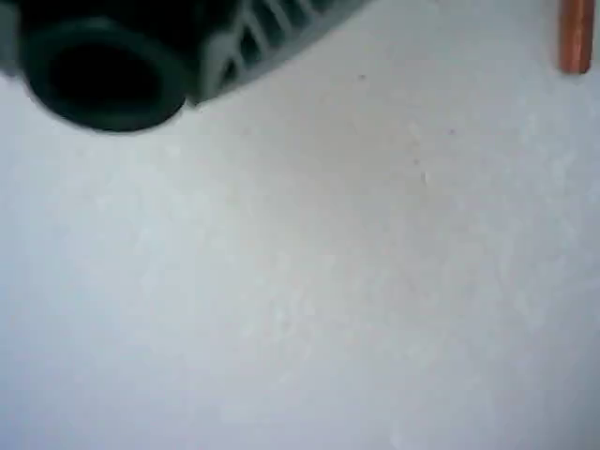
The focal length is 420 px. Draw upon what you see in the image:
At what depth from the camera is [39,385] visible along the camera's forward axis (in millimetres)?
260

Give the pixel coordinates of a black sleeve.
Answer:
[104,79]

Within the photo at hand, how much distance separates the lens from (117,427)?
0.804ft

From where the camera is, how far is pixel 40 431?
0.253 m

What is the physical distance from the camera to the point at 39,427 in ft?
0.831
